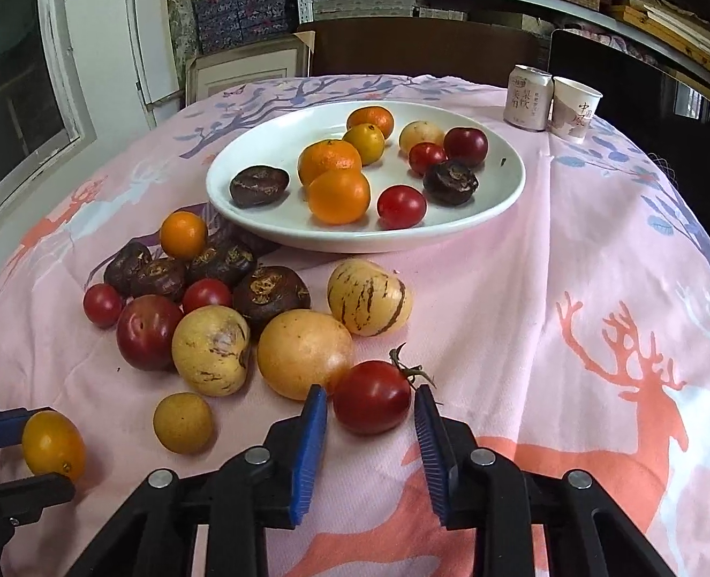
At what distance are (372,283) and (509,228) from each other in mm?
134

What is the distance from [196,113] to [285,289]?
56.2cm

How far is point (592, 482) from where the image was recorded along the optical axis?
0.183ft

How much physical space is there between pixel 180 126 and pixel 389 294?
54.5cm

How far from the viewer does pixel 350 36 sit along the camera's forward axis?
3.202ft

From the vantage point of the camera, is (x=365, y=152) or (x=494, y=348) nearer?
(x=494, y=348)

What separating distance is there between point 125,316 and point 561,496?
0.191 meters

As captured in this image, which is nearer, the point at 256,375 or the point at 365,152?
the point at 256,375

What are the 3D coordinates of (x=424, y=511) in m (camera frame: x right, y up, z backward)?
(0.026, -0.085, -0.103)

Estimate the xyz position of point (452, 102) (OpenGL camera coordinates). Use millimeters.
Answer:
(146, 293, -440)

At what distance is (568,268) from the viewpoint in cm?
18.2

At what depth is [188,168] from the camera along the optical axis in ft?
1.099

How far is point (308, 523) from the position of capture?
103 mm

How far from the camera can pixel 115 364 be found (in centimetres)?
16.1

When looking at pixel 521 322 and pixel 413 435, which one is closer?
pixel 413 435

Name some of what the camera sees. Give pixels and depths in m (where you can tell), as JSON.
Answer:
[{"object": "white plate", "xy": [498, 198]}, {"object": "striped cream melon", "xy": [370, 297], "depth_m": 0.142}, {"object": "pink tablecloth", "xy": [557, 289], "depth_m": 0.172}]

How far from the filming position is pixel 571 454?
0.108 m

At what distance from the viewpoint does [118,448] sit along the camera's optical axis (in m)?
0.123
